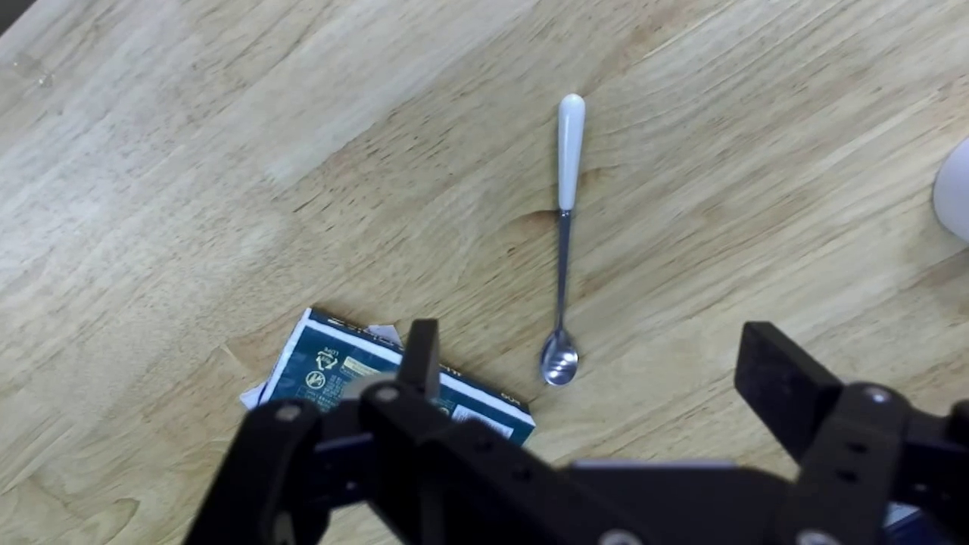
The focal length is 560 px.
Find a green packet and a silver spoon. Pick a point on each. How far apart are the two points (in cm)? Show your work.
Green packet: at (334, 353), depth ≈ 32.7 cm
Silver spoon: at (560, 356), depth ≈ 34.5 cm
Offset across the image ≈ 13.5 cm
Depth offset = 34.5 - 32.7 = 1.8 cm
Total distance = √(offset across the image² + depth offset²) = √(13.5² + 1.8²) = 13.6 cm
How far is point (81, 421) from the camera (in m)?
0.377
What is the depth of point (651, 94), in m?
0.290
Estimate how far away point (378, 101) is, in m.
0.290
